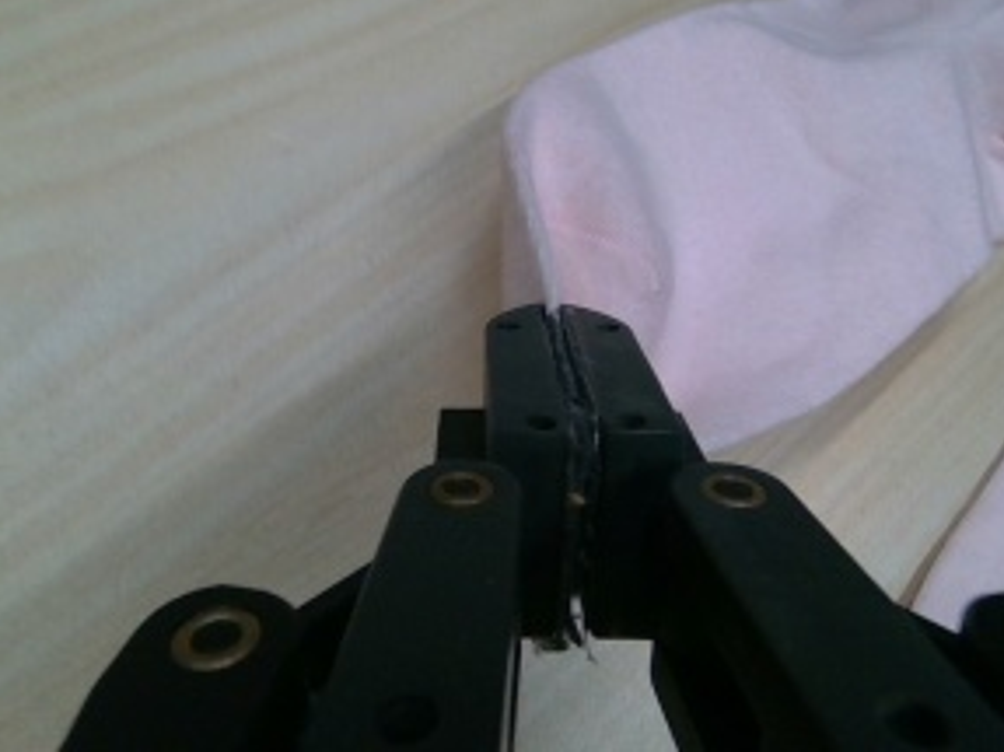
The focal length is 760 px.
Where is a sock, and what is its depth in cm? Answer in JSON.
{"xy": [788, 159], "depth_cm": 15.2}
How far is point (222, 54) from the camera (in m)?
0.147
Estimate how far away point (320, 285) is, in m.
0.135
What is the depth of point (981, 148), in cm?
17.4
